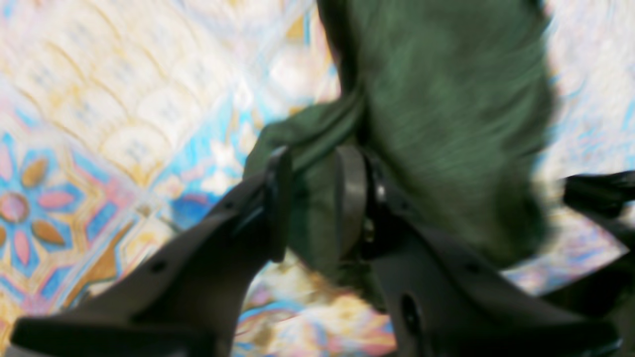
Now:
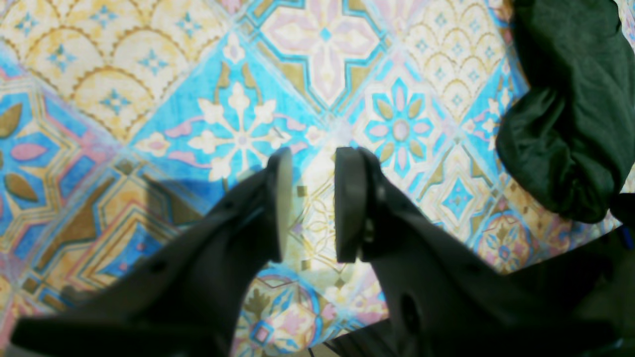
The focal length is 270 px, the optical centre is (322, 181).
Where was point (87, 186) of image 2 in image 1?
[110, 229]
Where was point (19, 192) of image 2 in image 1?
[46, 237]
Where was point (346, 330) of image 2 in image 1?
out of view
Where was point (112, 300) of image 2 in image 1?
on the gripper
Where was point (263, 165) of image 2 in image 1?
hidden
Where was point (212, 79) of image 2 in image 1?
[223, 124]
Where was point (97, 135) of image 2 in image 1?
[120, 182]
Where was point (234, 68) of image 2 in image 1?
[243, 113]
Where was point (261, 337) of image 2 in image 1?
out of view
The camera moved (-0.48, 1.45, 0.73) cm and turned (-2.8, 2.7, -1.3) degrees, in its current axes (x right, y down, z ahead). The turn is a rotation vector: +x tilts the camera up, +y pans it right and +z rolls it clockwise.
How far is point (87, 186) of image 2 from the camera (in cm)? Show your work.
In image 1: (110, 229)
Lens distortion: small
Corrected for the turn = (110, 229) rotated by (2.8, -2.7, 1.3) degrees = (89, 212)
Parallax in y = 212 - 186 = 26 px
Pixels from centre = 212 - 181 = 31 px
Depth = (focal length × move down - pixels from centre × move ahead) / parallax = (270 × 1.45 - 31 × 0.73) / 26 = (391.5 - 22.63) / 26 = 368.87 / 26 = 14.2 cm
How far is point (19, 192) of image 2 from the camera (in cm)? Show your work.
In image 1: (46, 237)
Lens distortion: too large to triangulate
Depth ≈ 13.0 cm
